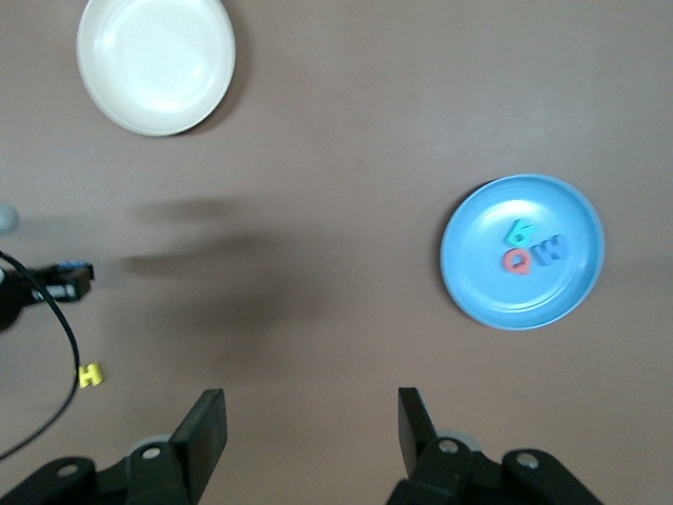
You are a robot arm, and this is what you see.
Question: the blue plate, width
[inches]
Answer: 7.8

